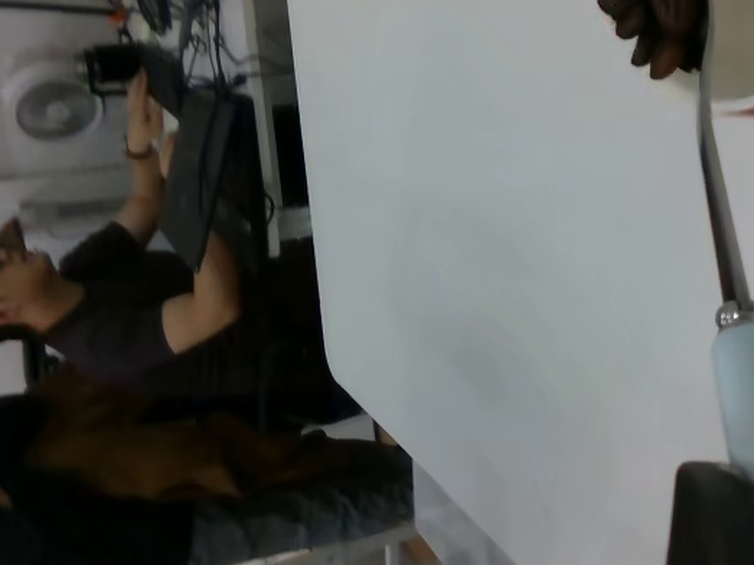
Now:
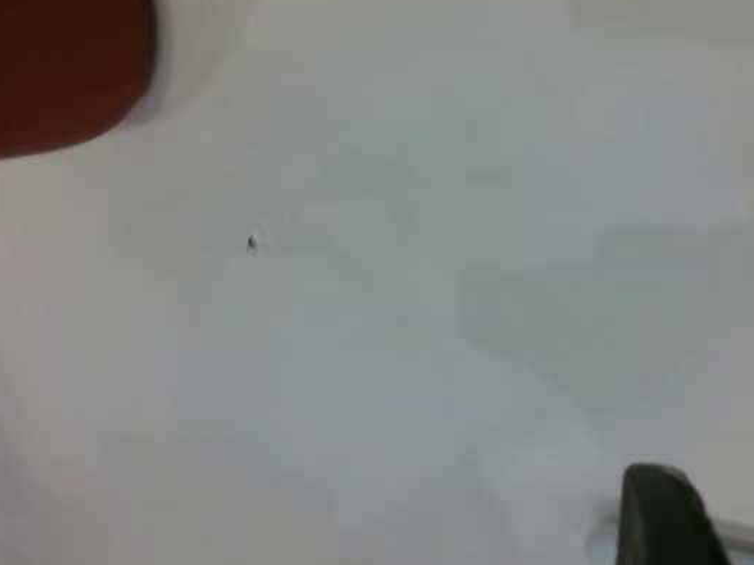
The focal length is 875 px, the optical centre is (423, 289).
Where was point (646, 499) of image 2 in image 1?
on the gripper
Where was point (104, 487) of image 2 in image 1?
[641, 440]
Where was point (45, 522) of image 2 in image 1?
[525, 432]
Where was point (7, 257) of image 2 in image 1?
[614, 174]
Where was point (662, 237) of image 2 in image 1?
out of view
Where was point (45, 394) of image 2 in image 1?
[595, 321]
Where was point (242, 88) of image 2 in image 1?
out of view
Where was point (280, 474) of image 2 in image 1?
out of view
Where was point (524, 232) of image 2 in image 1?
out of view
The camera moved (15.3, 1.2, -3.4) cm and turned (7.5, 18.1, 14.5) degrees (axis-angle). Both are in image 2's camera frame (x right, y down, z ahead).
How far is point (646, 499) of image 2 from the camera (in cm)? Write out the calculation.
Same point in image 1: it moves with the camera, so can't triangulate
Estimated depth ~ 11.1 cm
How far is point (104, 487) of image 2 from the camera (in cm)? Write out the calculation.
Same point in image 1: (641, 440)
Lens distortion: small
Without the rotation = (641, 440) rotated by (-7.5, -18.1, -14.5) degrees = (410, 529)
Disparity in x = 410 - 104 = 306 px
Pixels from centre = 410 - 423 = -13 px
Depth = (focal length * move right - pixels from centre * move ahead) / disparity = (875 * 15.3 - (-13) * (-3.4)) / 306 = (13387.5 - 44.2) / 306 = 13343.3 / 306 = 43.6 cm
